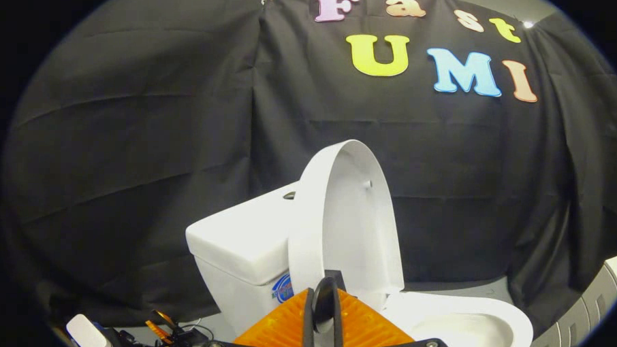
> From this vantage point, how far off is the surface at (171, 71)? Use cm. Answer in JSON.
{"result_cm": 68.1}
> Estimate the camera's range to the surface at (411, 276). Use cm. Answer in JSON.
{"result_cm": 100.2}
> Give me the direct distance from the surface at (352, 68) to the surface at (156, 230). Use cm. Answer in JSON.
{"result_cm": 123.1}
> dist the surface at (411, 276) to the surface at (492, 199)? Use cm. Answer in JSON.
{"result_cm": 66.8}
